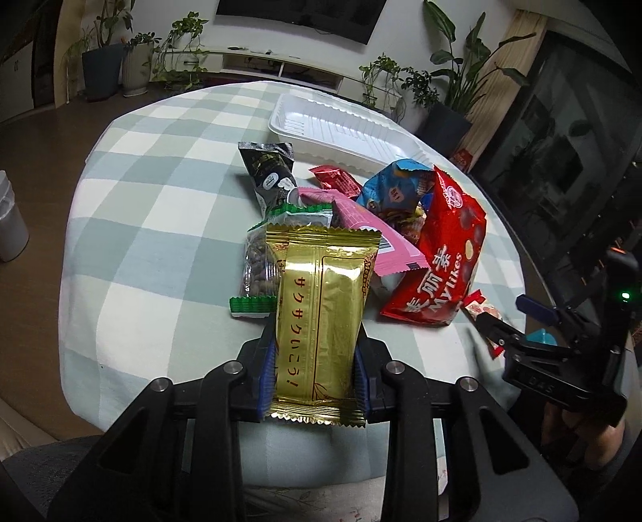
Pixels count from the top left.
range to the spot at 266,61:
1.655 m
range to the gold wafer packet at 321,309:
0.095 m
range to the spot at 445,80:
1.769 m
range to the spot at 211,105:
0.353 m
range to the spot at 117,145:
0.218 m
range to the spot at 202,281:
0.157 m
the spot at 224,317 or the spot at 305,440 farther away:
The spot at 224,317
